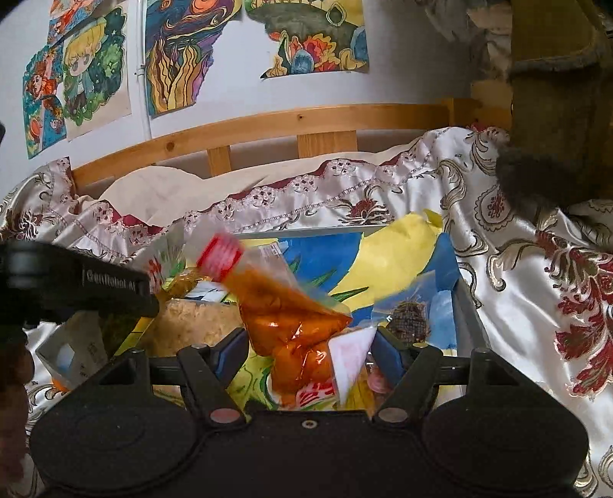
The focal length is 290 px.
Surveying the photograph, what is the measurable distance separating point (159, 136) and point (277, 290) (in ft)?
1.895

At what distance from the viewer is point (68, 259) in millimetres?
90

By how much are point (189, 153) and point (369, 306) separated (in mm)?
507

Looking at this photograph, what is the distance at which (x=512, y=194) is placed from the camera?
21.8cm

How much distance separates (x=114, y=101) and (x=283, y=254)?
648 mm

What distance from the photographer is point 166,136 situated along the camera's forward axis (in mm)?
518

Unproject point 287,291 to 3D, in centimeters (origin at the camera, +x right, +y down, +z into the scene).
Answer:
(-1.1, 1.2, 13.5)

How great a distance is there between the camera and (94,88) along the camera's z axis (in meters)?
0.485

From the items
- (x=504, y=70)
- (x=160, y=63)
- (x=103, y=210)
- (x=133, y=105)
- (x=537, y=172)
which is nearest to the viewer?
(x=537, y=172)

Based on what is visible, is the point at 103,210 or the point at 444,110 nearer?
the point at 103,210

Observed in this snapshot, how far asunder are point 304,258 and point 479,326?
201mm

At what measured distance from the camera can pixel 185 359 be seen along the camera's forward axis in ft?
0.267

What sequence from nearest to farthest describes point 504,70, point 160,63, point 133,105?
point 504,70
point 160,63
point 133,105

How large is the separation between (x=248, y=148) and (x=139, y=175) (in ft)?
0.810

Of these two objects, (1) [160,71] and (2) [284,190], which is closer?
(2) [284,190]

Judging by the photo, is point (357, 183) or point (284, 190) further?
point (284, 190)

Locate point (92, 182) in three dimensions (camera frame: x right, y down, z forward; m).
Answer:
(-0.547, -0.207, 0.543)

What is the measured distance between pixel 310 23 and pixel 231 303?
0.604m

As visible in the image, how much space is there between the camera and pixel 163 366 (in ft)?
0.264

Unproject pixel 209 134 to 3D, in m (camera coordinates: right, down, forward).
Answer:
(-0.208, -0.268, 0.521)

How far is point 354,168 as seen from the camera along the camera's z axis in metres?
0.428

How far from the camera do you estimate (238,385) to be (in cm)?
17.2

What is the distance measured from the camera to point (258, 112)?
55.4 cm
